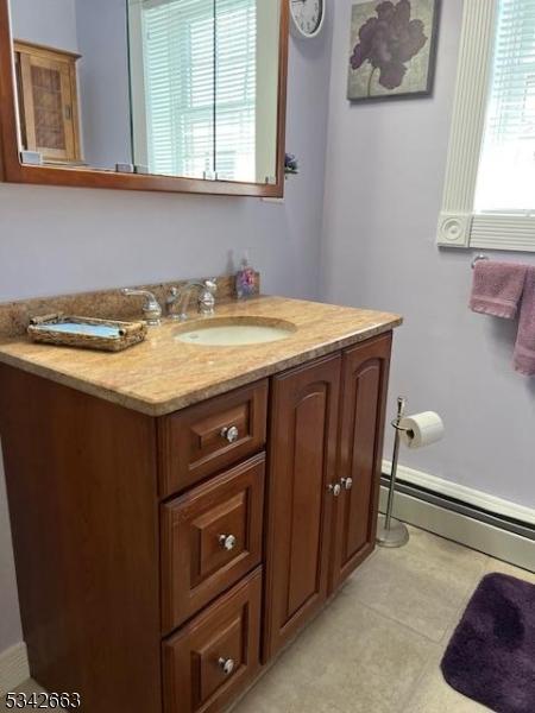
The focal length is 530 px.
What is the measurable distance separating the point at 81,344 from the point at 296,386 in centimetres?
46

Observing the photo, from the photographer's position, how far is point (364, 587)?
174 centimetres

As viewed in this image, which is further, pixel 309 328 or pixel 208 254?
pixel 208 254

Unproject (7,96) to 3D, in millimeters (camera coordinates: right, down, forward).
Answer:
(-503, -503, 1023)

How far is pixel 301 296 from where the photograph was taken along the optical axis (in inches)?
82.0

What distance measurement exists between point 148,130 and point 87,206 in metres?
0.24

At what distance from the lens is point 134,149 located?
1.28 m

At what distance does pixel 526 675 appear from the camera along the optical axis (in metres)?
1.41

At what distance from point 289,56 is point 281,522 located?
1474mm

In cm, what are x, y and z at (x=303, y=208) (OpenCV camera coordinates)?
(14, -56, 200)

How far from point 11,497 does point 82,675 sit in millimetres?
429

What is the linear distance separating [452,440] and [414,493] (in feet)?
0.85

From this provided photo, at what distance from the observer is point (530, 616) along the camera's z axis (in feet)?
5.29

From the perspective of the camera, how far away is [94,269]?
1.30 meters

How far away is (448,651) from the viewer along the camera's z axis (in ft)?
4.87

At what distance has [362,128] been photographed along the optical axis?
1.95 metres

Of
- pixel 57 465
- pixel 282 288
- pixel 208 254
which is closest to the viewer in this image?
pixel 57 465

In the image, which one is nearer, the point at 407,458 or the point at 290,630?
the point at 290,630

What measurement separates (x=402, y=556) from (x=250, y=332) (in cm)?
104

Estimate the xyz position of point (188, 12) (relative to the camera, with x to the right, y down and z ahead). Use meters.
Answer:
(-0.21, -0.90, 1.38)

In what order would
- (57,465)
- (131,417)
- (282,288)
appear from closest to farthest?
(131,417)
(57,465)
(282,288)

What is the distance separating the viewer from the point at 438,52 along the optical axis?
173 centimetres

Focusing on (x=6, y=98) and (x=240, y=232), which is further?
(x=240, y=232)
